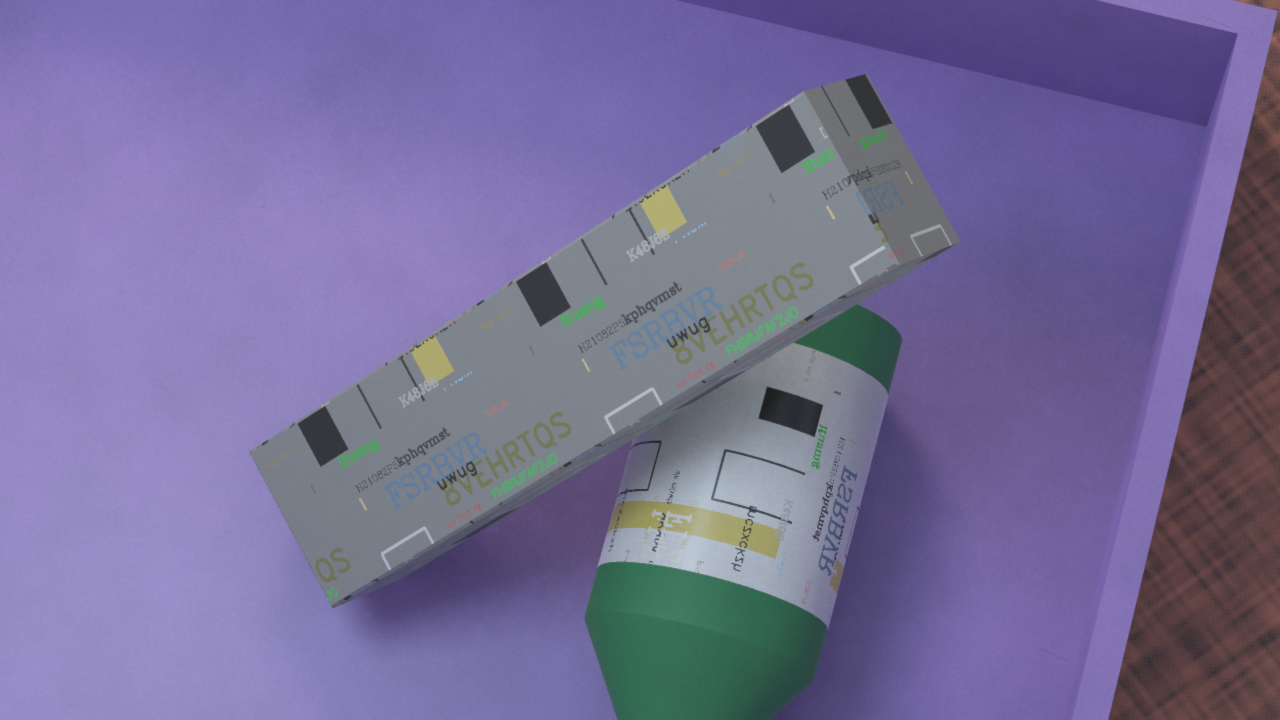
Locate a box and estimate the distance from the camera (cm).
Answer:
[607, 338], 87.8 cm

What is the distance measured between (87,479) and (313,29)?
0.14 meters

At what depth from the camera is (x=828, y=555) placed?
91.4cm

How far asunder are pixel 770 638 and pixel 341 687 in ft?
0.40

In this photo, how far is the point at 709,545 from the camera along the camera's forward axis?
0.90 m

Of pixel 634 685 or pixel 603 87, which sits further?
pixel 603 87

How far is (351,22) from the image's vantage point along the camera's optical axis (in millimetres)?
1003

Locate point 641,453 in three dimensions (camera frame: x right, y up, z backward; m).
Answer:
(0.000, -0.023, -0.922)

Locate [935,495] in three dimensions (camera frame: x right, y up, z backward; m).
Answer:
(0.077, -0.035, -0.963)

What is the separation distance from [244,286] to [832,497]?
6.93 inches

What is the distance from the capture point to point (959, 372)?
97.1 centimetres

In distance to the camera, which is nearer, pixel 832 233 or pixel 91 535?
pixel 832 233

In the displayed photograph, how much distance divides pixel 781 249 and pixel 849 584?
0.452 ft

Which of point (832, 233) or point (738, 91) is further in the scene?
point (738, 91)

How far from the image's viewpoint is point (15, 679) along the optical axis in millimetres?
960

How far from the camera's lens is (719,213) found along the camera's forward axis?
0.86 m

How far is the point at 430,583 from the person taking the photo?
0.96 meters

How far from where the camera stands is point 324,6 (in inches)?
39.55
